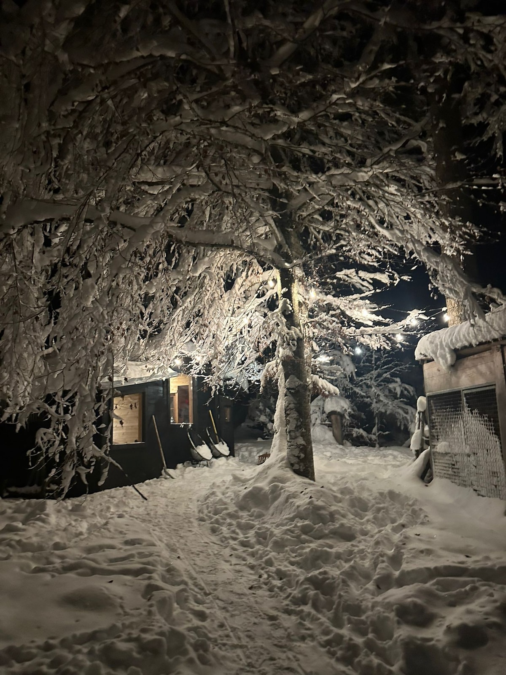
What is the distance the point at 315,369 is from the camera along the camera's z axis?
1411 cm

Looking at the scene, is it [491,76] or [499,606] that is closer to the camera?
[499,606]

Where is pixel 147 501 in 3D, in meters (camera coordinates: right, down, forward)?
(-2.54, 3.97, 9.66)

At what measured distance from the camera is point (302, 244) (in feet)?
40.8

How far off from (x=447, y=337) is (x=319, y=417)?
57.3ft

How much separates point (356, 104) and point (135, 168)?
130 inches

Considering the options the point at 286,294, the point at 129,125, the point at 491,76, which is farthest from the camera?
the point at 286,294

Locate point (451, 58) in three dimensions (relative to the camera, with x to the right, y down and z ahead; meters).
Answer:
(2.71, -3.80, 5.45)

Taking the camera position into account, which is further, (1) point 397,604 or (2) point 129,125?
(2) point 129,125

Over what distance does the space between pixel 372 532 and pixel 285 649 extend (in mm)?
3137

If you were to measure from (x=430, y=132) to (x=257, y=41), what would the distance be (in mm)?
4785

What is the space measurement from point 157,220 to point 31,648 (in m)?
4.31

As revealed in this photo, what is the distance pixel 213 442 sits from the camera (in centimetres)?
1772

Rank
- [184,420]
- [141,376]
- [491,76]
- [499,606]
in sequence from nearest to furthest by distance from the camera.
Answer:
[499,606], [491,76], [141,376], [184,420]

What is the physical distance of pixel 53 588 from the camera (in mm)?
4180

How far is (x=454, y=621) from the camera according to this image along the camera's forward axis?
11.7ft

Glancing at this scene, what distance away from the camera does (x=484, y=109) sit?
7145 mm

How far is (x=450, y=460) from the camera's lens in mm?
8242

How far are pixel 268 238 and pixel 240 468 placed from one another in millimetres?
9810

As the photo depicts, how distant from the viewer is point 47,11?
12.4 ft

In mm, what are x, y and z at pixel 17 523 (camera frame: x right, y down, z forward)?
(-3863, 3052, 6566)

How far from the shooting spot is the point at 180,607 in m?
4.19

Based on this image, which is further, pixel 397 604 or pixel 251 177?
pixel 251 177
